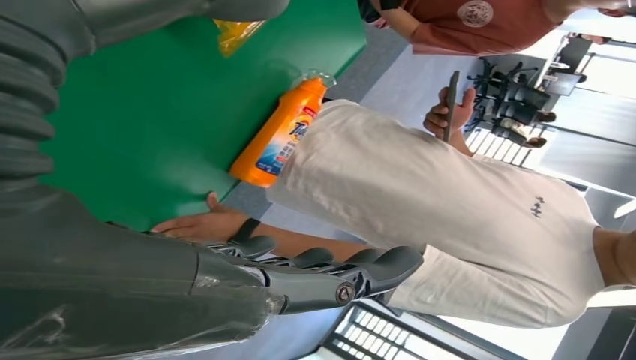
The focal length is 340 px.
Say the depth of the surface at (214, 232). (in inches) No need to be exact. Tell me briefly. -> From the lens, the surface at (214, 232) is about 17 inches away.
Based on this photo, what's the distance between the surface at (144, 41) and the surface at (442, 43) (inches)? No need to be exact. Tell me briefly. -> The distance from the surface at (144, 41) to the surface at (442, 43) is 23 inches.
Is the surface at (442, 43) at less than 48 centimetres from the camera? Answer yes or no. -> No.
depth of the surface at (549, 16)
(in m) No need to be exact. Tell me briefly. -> The z-distance from the camera to the surface at (549, 16) is 0.61 metres.
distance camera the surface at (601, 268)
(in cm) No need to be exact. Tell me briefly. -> In this image, the depth of the surface at (601, 268) is roughly 47 centimetres.
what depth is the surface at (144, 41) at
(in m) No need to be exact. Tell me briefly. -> The camera sees the surface at (144, 41) at a depth of 0.29 metres.
